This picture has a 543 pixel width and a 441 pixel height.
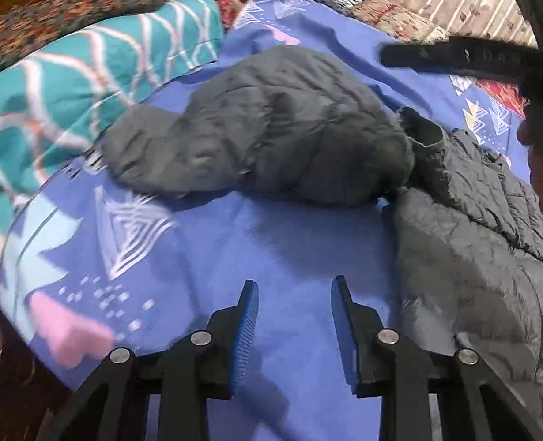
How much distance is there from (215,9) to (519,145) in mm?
806

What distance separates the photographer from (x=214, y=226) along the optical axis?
0.246 metres

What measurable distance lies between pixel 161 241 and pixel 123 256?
0.038m

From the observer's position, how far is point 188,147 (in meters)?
0.235

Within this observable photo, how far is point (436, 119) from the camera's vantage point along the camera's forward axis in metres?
0.459

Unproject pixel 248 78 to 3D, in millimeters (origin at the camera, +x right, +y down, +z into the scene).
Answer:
(-22, -127, 220)

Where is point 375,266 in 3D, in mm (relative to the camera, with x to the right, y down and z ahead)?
(103, 46, 254)

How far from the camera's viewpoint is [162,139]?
0.753 ft

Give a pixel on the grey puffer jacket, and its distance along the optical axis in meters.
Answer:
(481,254), 0.252 meters

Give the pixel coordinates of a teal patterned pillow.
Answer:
(70, 87)

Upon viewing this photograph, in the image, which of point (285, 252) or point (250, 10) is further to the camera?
point (250, 10)

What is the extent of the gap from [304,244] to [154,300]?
0.144m

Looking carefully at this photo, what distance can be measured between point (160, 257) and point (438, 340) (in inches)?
9.61

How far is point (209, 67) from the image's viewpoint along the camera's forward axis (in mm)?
437

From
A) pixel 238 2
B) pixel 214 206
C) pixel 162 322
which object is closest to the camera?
pixel 162 322

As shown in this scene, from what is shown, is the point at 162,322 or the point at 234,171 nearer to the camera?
the point at 162,322

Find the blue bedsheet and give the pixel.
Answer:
(212, 237)

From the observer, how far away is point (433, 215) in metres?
0.281

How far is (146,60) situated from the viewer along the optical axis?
310mm

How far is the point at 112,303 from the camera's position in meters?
0.178
